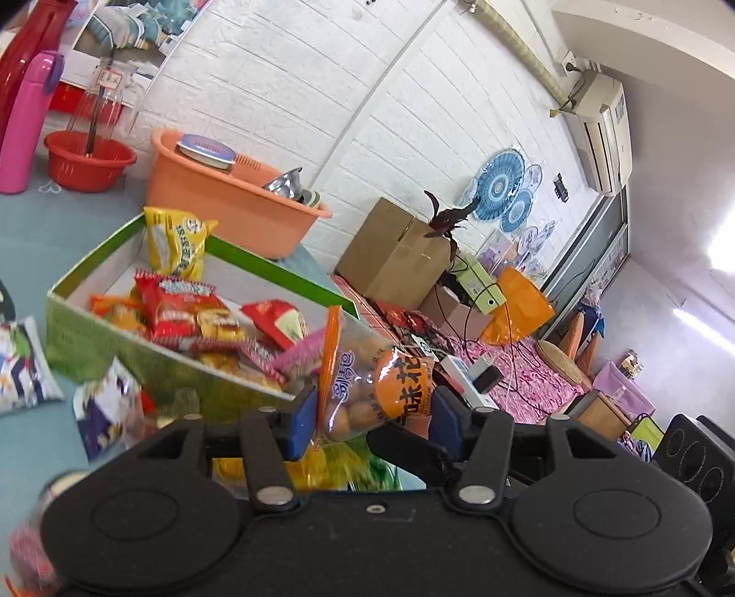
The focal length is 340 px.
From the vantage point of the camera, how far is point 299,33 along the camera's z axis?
48.6cm

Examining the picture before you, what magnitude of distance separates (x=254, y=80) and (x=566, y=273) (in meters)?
2.211

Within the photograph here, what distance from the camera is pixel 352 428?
135 mm

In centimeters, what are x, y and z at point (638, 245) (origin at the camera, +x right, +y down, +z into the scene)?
(243.7, -63.5, 244.2)

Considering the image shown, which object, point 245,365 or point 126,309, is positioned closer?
point 126,309

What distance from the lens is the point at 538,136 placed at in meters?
1.068

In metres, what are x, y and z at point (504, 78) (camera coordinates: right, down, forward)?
(0.390, -0.722, 0.809)

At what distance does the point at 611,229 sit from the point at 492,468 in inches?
113.61

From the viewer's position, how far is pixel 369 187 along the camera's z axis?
33.28 inches

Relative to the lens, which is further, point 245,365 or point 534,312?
point 534,312

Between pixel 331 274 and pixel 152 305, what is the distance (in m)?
0.744

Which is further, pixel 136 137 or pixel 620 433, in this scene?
pixel 620 433

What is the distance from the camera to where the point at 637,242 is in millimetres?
2419

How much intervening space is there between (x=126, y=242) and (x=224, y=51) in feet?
1.473

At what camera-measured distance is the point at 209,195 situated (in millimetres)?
398

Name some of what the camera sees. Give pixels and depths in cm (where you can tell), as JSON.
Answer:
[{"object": "teal table", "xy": [27, 239]}, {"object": "open green box", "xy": [275, 271], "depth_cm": 37.4}, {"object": "cardboard box", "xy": [394, 253], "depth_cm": 83.9}, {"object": "yellow pack", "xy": [177, 243], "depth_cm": 27.9}, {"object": "orange peanut bag", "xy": [367, 381], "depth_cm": 14.1}]

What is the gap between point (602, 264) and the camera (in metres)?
2.455

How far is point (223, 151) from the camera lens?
459mm
